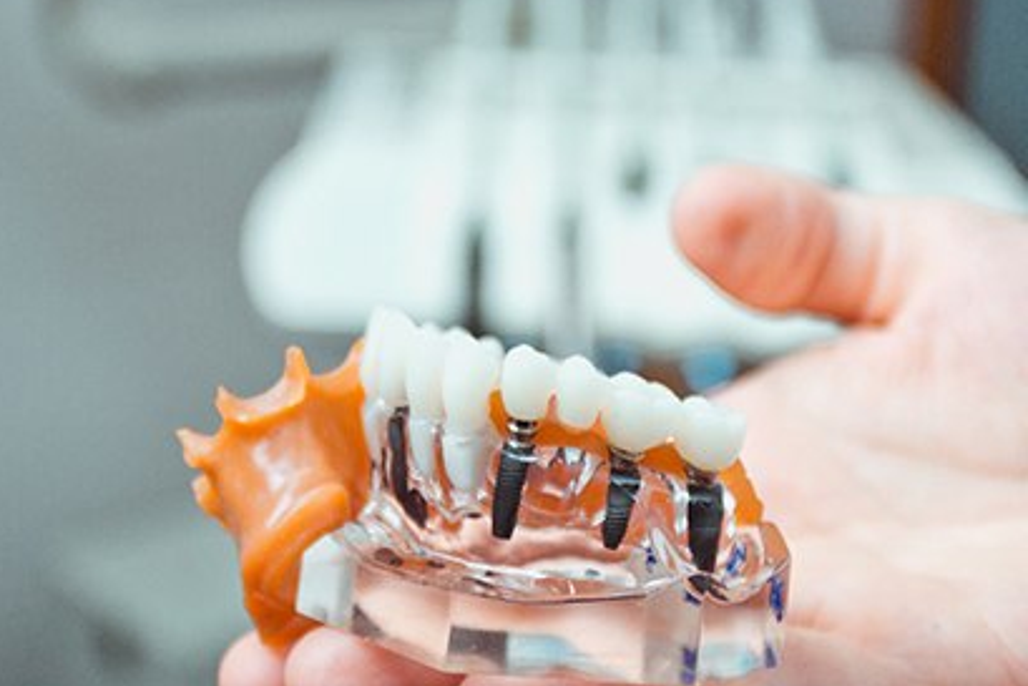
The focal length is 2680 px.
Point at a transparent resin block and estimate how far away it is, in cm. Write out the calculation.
Location: (544, 571)
Endpoints: (312, 546), (785, 606)
Size in pixels = √((785 − 312)² + (606 − 546)²) = 477 px
True size ≈ 5.9 cm
Distance = focal length × true size / size in pixels = 2680 × 5.9 / 477 = 33.1 cm
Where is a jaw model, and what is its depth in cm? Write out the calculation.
Location: (498, 511)
Endpoints: (182, 441), (785, 571)
Size in pixels = √((785 − 182)² + (571 − 441)²) = 617 px
True size ≈ 7.7 cm
Distance = focal length × true size / size in pixels = 2680 × 7.7 / 617 = 33.4 cm
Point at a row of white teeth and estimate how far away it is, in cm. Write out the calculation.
Location: (536, 388)
Endpoints: (365, 353), (742, 438)
Size in pixels = √((742 − 365)² + (438 − 353)²) = 386 px
True size ≈ 4.8 cm
Distance = focal length × true size / size in pixels = 2680 × 4.8 / 386 = 33.3 cm
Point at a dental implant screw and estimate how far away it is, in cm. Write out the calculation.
Location: (514, 476)
Endpoints: (501, 539), (524, 420)
Size in pixels = √((524 − 501)² + (539 − 420)²) = 121 px
True size ≈ 1.5 cm
Distance = focal length × true size / size in pixels = 2680 × 1.5 / 121 = 33.2 cm
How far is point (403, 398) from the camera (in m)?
0.343
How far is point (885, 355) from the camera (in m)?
0.415
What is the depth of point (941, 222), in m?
0.421
